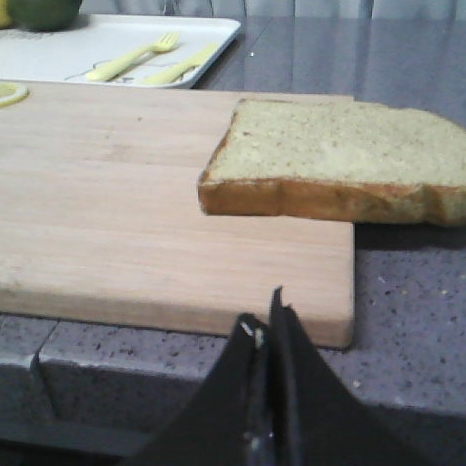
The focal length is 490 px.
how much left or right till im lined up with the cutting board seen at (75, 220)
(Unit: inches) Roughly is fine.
Close to 4 in left.
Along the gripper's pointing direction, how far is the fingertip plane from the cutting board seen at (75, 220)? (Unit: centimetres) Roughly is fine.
The cutting board seen at (75, 220): 12 cm.
